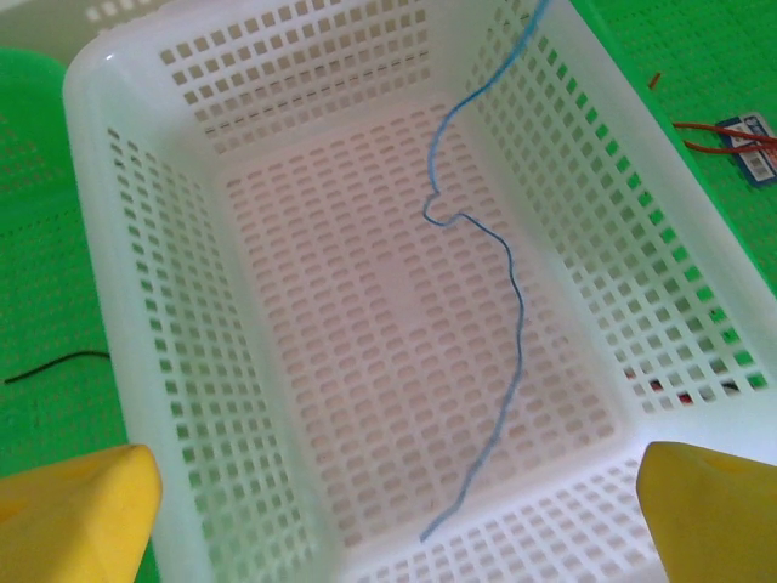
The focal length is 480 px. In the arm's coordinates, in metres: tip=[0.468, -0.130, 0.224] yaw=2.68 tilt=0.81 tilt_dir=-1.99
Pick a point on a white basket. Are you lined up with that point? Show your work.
White basket: at (313, 349)
Spot straight below the gripper: (410, 468)
Error right in the picture ≈ -0.059 m
Error up in the picture ≈ 0.071 m
Picture right, in the arm's axes = (cos(yaw), sin(yaw)) = (cos(2.68), sin(2.68)) = (-0.895, 0.445)
Picture up, in the arm's axes = (-sin(yaw), cos(yaw)) = (-0.445, -0.895)
Move = error right · picture right + error up · picture up = -0.059 · (-0.895, 0.445) + 0.071 · (-0.445, -0.895) = (0.021, -0.090) m
Target = tip + move = (0.468, -0.130) + (0.021, -0.090) = (0.489, -0.220) m
Length of the move = √(0.021² + (-0.090)²) = 0.092 m
Lined up (within 0.02 m)? 0.092 ≥ 0.02, so no
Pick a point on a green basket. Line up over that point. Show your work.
Green basket: at (61, 413)
Spot straight below the gripper: (410, 468)
Error right in the picture ≈ -0.220 m
Error up in the picture ≈ 0.033 m
Picture right, in the arm's axes = (cos(yaw), sin(yaw)) = (cos(2.68), sin(2.68)) = (-0.895, 0.445)
Picture up, in the arm's axes = (-sin(yaw), cos(yaw)) = (-0.445, -0.895)
Move = error right · picture right + error up · picture up = -0.220 · (-0.895, 0.445) + 0.033 · (-0.445, -0.895) = (0.182, -0.127) m
Target = tip + move = (0.468, -0.130) + (0.182, -0.127) = (0.650, -0.257) m
Length of the move = √(0.182² + (-0.127)²) = 0.222 m
Lined up to begin with (within 0.02 m)? 0.222 ≥ 0.02, so no
